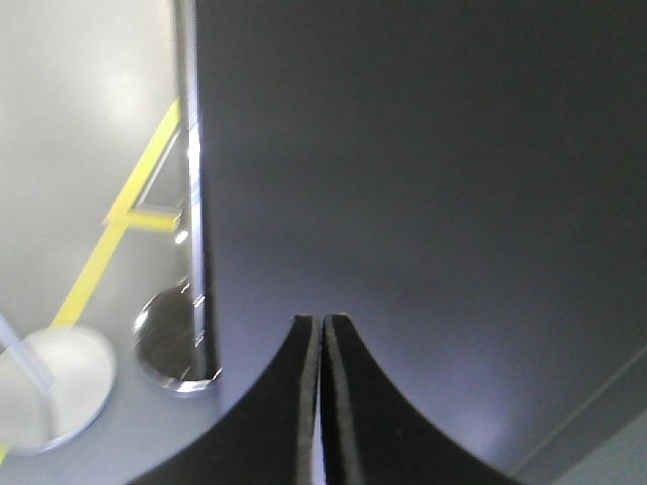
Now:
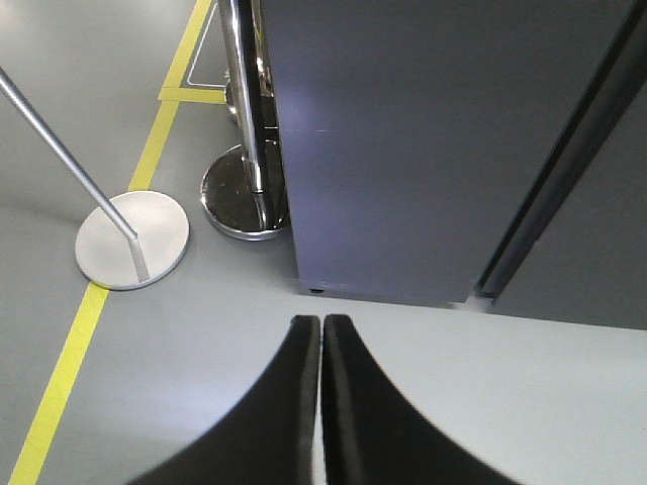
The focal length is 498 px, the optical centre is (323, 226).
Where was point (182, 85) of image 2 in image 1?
[132, 208]
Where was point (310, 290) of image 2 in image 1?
hidden
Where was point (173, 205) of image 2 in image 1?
[99, 347]
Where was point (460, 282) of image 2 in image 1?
hidden
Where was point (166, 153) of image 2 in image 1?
[102, 282]
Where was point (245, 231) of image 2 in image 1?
[177, 383]
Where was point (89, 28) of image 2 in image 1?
[43, 141]
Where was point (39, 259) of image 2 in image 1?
out of view
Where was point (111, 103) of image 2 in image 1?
[52, 222]
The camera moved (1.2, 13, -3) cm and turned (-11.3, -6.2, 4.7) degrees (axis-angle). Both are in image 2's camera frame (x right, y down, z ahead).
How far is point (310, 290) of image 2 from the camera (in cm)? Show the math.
In image 1: hidden, so can't triangulate
Estimated depth ≈ 118.1 cm
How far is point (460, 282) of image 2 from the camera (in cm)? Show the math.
In image 1: hidden, so can't triangulate
Estimated depth ≈ 101.7 cm
